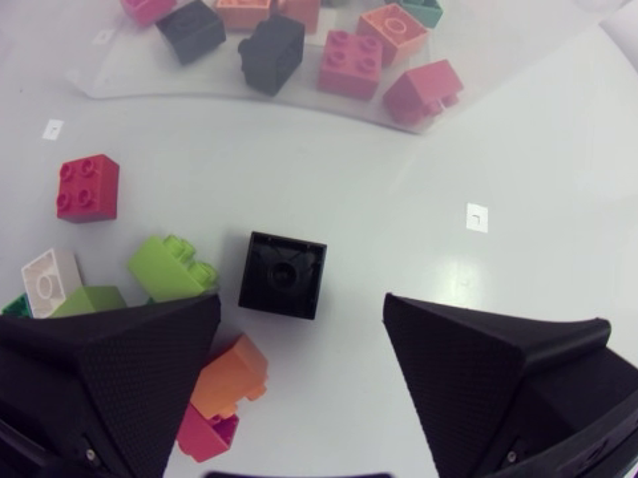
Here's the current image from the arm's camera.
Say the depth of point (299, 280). The camera is 0.124 m from point (299, 280).
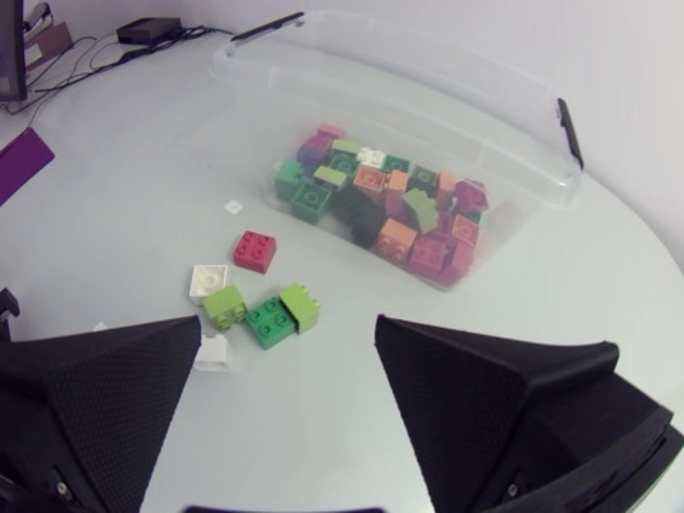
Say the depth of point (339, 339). The camera is 0.275 m from point (339, 339).
